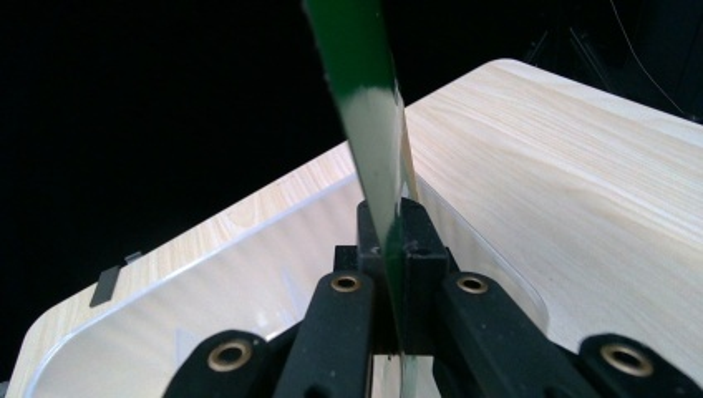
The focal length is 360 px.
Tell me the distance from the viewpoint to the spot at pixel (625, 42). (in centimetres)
103.7 centimetres

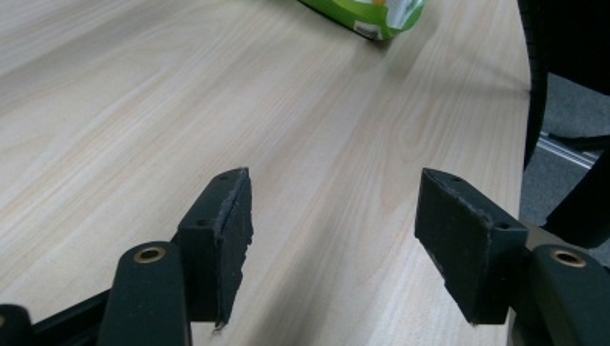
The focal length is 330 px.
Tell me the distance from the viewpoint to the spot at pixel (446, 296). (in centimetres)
15.1 centimetres

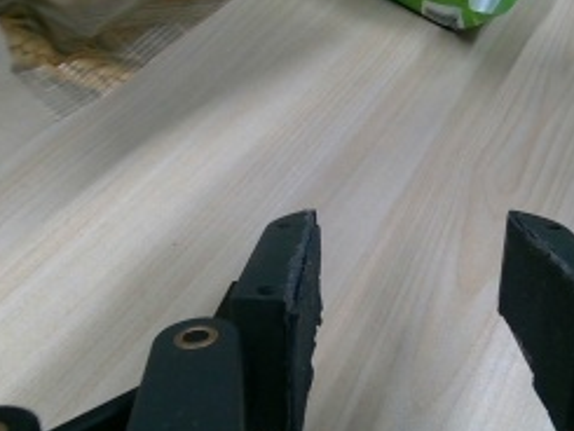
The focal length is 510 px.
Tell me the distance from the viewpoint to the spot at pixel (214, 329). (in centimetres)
7.2 centimetres

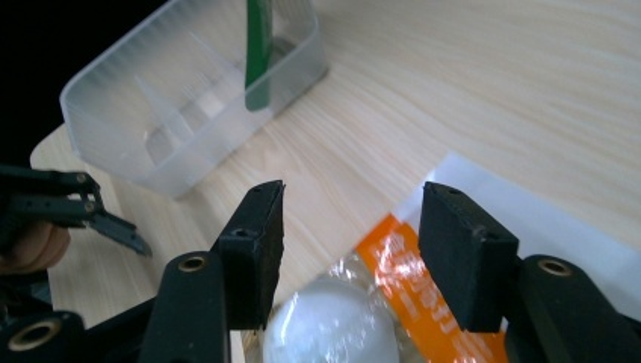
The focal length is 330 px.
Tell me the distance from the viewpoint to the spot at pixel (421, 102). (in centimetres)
27.7 centimetres

